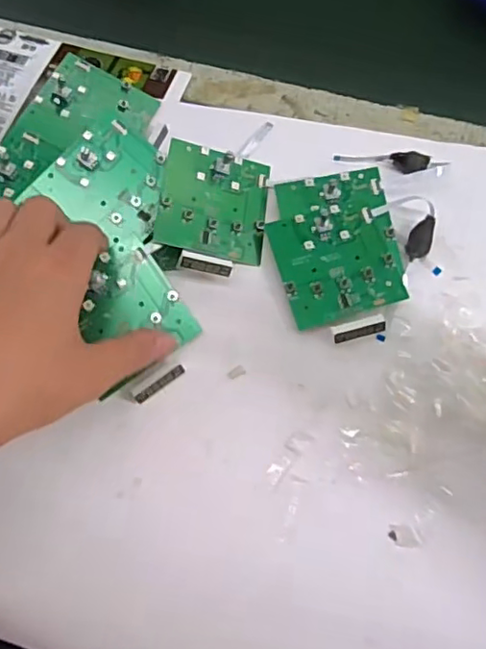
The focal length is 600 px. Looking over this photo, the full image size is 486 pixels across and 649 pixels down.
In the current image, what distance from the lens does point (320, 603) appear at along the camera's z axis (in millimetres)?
333

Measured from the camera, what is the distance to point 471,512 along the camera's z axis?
1.150 feet

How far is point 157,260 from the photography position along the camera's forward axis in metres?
0.398

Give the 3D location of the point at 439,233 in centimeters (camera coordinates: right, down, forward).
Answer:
(13.7, -6.4, 41.1)

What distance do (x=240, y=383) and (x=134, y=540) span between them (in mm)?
105

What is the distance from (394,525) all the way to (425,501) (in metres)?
0.023

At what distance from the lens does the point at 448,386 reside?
0.373 m

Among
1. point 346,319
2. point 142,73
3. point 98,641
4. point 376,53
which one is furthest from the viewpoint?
point 376,53

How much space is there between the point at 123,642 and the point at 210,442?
0.108 m

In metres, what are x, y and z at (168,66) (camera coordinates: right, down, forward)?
(-0.061, -0.210, 0.470)

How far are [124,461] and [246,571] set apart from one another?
0.294ft

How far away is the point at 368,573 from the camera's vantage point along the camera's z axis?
0.338m

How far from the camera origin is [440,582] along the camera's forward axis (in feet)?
1.111

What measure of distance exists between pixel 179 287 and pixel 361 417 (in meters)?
0.140

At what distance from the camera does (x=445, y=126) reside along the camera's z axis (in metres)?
0.448

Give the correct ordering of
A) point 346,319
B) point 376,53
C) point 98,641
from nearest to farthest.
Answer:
1. point 98,641
2. point 346,319
3. point 376,53

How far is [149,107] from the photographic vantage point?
0.451 m

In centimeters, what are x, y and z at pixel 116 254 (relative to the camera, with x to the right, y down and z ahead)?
(-8.2, -4.7, 39.1)

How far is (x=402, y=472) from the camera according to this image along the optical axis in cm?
35.9

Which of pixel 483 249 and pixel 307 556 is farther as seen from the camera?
pixel 483 249

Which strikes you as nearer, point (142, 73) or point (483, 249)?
point (483, 249)

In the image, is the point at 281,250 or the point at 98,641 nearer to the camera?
the point at 98,641

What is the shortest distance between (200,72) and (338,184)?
15.8 centimetres
